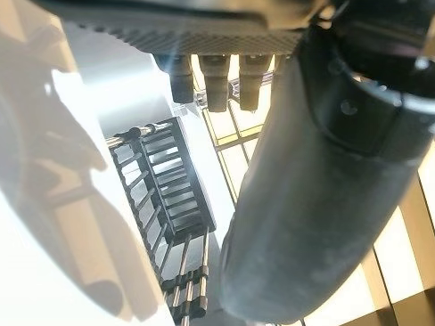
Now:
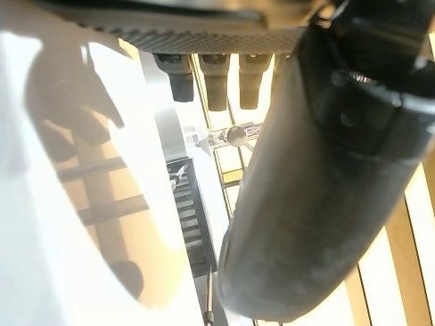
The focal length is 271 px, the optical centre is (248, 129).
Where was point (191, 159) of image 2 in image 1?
[176, 119]
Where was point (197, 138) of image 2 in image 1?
hidden
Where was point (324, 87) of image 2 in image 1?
on the gripper
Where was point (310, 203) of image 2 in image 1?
on the gripper
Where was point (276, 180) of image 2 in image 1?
on the gripper
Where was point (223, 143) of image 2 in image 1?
hidden
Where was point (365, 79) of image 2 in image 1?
on the gripper
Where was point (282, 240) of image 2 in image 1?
on the gripper
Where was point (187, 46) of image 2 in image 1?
on the gripper
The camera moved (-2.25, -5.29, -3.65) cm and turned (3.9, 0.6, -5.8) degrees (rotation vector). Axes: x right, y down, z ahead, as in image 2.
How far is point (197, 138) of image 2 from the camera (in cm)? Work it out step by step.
Same point in image 1: hidden, so can't triangulate
Depth by eye ≈ 54.1 cm
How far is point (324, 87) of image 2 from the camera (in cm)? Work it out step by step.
Same point in image 1: it moves with the camera, so can't triangulate
Depth by eye ≈ 4.8 cm
